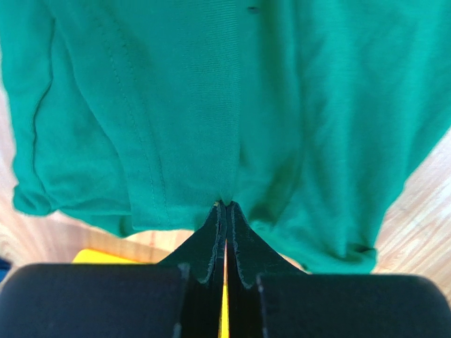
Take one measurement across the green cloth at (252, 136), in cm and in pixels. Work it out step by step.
Real span ≈ 23.0 cm
Endpoints: (15, 136), (441, 136)
Span in pixels = 441 - 15 = 426 px
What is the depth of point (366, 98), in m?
0.134
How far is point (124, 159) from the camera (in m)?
0.172
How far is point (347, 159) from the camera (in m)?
0.149
